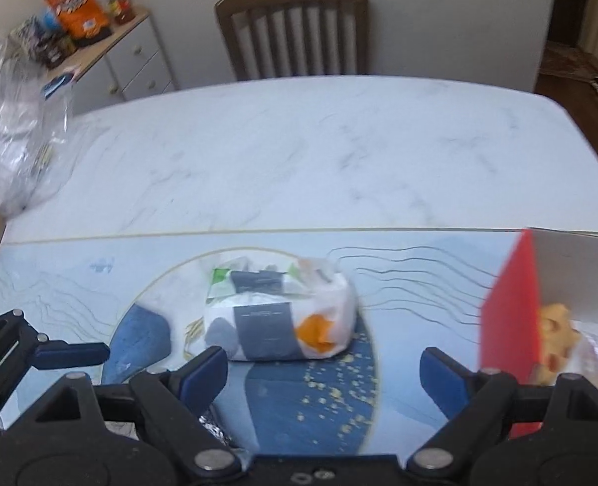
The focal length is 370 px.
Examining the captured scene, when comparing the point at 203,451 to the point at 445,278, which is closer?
the point at 203,451

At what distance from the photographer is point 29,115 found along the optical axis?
549mm

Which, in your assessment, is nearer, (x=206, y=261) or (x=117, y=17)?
(x=206, y=261)

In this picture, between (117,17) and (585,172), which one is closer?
(585,172)

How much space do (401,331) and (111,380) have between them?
260 millimetres

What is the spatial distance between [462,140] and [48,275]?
533mm

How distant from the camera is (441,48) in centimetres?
101.7

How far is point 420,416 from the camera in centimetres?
23.9

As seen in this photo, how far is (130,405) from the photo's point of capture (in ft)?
0.267

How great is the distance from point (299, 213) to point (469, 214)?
0.561ft

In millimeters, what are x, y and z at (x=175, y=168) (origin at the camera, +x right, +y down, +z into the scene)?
(-159, -97, 452)

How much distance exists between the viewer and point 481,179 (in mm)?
366

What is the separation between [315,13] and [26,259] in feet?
3.316

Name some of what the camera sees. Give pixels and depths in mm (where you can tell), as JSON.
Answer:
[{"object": "clear plastic bag", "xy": [4, 124]}, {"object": "wooden chair", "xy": [294, 29], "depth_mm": 1036}, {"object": "marble table", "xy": [309, 155], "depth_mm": 425}]

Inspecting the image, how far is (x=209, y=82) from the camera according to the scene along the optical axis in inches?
48.53

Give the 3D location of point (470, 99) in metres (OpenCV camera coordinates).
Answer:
(0.237, -0.206, 0.457)

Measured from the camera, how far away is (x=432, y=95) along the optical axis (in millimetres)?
470

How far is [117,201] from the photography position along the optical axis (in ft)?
1.431
